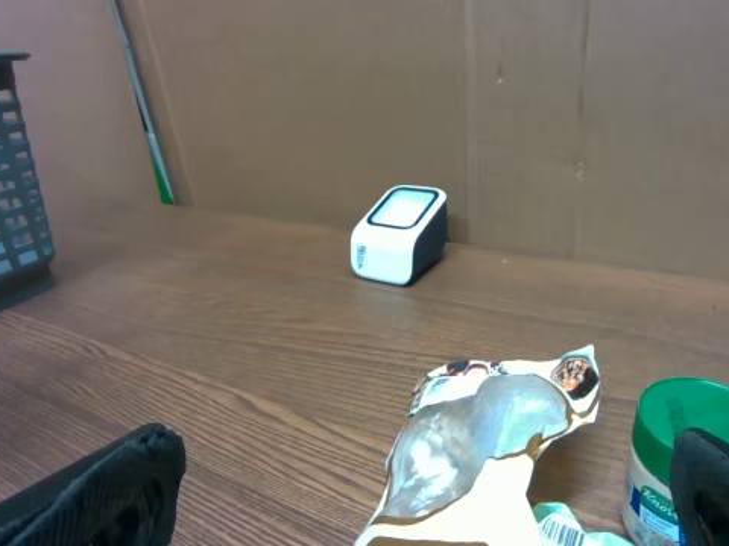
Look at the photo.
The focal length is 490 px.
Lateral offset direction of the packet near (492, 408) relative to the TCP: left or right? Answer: Right.
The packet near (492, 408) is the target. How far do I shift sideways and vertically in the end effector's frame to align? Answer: Right: 0.033 meters, down: 0.127 meters.
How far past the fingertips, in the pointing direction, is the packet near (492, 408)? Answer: 0.163 meters.
